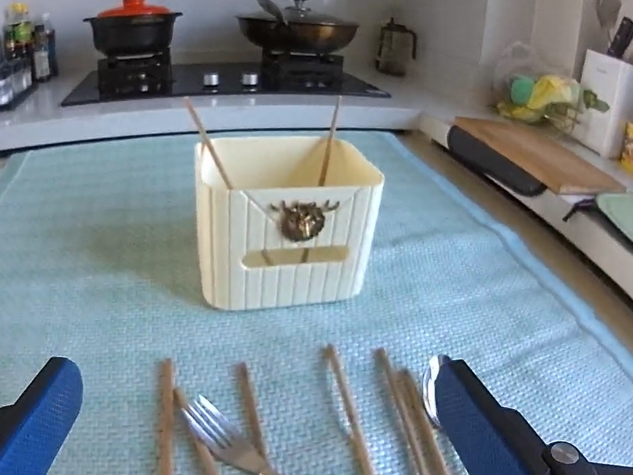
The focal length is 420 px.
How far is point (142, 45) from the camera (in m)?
0.91
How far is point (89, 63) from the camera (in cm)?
117.0
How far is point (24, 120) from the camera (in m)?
0.72
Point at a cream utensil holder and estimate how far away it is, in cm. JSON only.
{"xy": [252, 265], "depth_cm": 36.8}
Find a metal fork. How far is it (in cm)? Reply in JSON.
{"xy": [222, 438], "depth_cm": 27.3}
